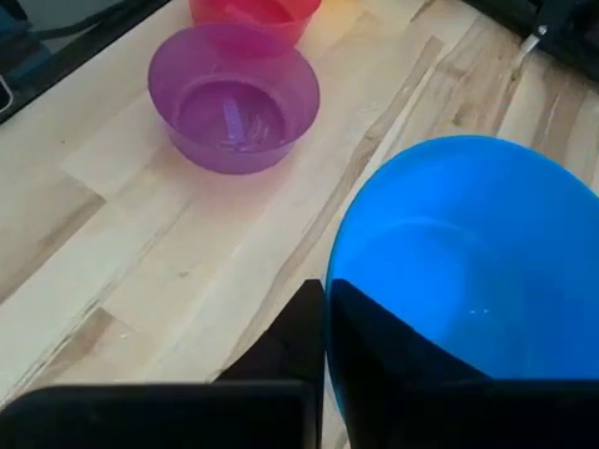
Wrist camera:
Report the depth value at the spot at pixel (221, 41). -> Somewhere near 31.7 centimetres.
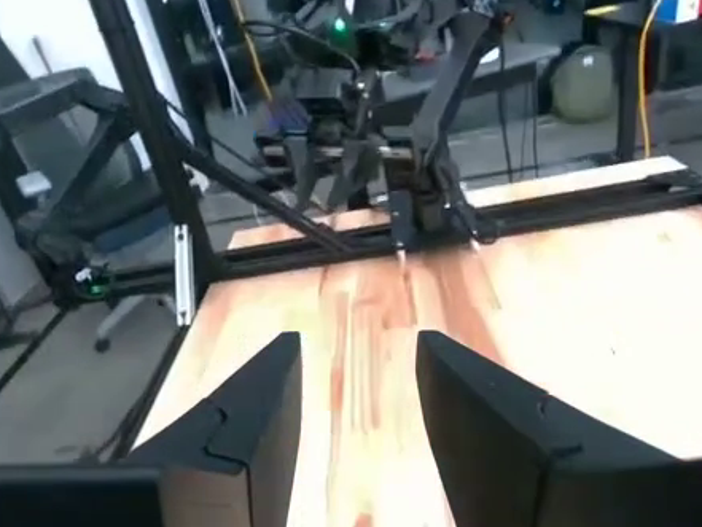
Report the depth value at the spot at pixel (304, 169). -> Somewhere near 58.0 centimetres.
